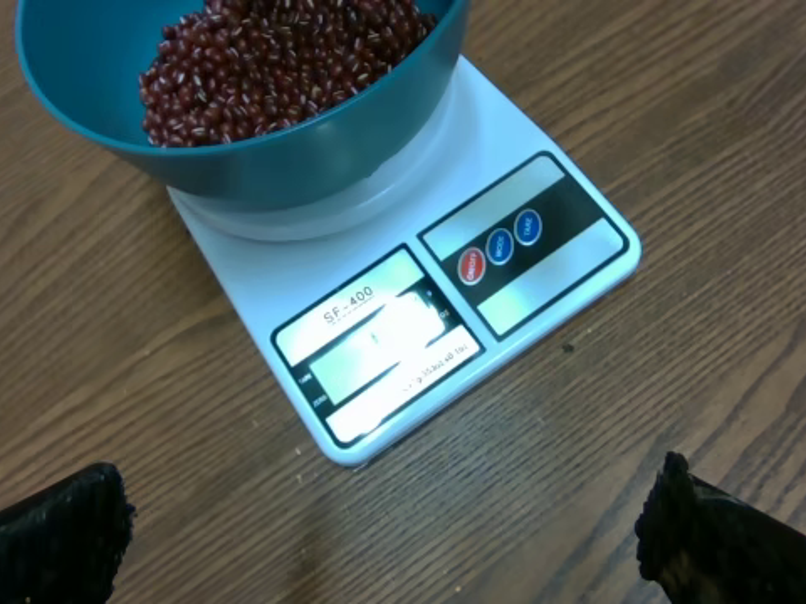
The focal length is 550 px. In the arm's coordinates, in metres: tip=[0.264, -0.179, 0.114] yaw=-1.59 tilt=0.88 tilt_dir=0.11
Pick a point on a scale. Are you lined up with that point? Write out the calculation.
Scale: at (400, 282)
Where the gripper would land if lowered vertically: (442, 520)
Error right in the picture ≈ -0.013 m
Error up in the picture ≈ 0.089 m
Picture right, in the arm's axes = (cos(yaw), sin(yaw)) = (cos(-1.59), sin(-1.59)) = (-0.019, -1.000)
Picture up, in the arm's axes = (-sin(yaw), cos(yaw)) = (1.000, -0.019)
Move = error right × picture right + error up × picture up = -0.013 × (-0.019, -1.000) + 0.089 × (1.000, -0.019) = (0.089, 0.011) m
New position = tip + move = (0.264, -0.179) + (0.089, 0.011) = (0.353, -0.168) m
Length of the move = √(0.089² + 0.011²) = 0.090 m
Lined up (within 0.02 m)? 0.090 ≥ 0.02, so no
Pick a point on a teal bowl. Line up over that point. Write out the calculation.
Teal bowl: at (89, 39)
Where the gripper would land if lowered vertically: (442, 520)
Error right in the picture ≈ -0.130 m
Error up in the picture ≈ 0.178 m
Picture right, in the arm's axes = (cos(yaw), sin(yaw)) = (cos(-1.59), sin(-1.59)) = (-0.019, -1.000)
Picture up, in the arm's axes = (-sin(yaw), cos(yaw)) = (1.000, -0.019)
Move = error right × picture right + error up × picture up = -0.130 × (-0.019, -1.000) + 0.178 × (1.000, -0.019) = (0.180, 0.127) m
New position = tip + move = (0.264, -0.179) + (0.180, 0.127) = (0.444, -0.052) m
Length of the move = √(0.180² + 0.127²) = 0.220 m
Already lined up (within 0.02 m)? 0.220 ≥ 0.02, so no
